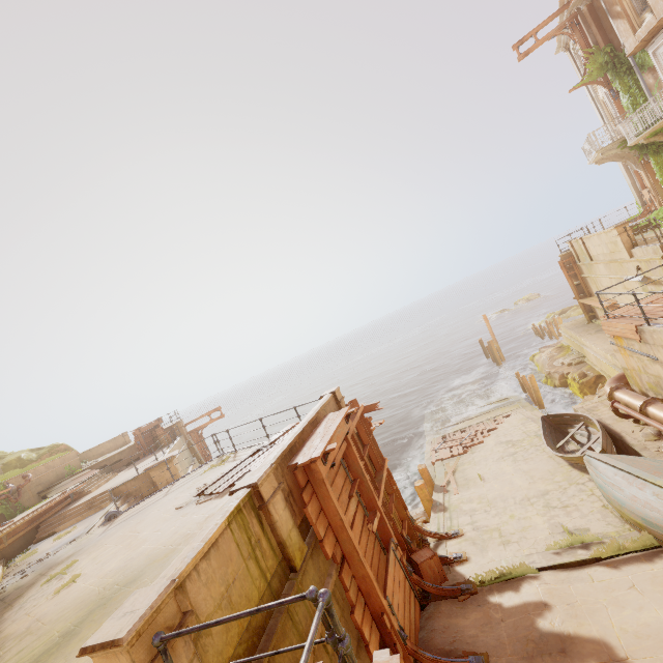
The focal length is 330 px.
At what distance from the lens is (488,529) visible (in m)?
9.69

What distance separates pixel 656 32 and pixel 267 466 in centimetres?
2430

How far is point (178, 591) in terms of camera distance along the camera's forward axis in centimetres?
340

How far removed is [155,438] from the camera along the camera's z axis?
83.7ft

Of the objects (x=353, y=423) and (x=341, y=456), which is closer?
(x=341, y=456)

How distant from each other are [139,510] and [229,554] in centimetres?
1021

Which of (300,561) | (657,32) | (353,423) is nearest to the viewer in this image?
(300,561)

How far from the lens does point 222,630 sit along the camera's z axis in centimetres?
364

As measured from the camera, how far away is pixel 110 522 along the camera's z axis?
12047mm

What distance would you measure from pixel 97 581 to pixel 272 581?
547 centimetres

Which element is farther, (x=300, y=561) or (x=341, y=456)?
(x=341, y=456)

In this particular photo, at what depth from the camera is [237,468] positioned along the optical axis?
1077 centimetres

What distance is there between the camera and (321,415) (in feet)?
28.3

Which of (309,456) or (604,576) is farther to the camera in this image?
(604,576)

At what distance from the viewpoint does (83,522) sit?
1441 cm

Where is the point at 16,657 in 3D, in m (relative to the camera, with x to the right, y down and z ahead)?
(-5.43, 5.61, 5.71)

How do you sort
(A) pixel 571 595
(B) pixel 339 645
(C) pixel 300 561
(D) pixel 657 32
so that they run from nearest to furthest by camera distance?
(B) pixel 339 645 → (C) pixel 300 561 → (A) pixel 571 595 → (D) pixel 657 32

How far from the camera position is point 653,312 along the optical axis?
942 cm

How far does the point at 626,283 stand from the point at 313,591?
20.3 metres

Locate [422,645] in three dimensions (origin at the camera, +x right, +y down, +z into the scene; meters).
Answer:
(1.82, 6.30, 6.64)

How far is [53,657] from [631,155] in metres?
31.5

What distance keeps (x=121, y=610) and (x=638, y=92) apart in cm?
2712

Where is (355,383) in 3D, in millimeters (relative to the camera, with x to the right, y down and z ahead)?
(4856, 10435, 66125)
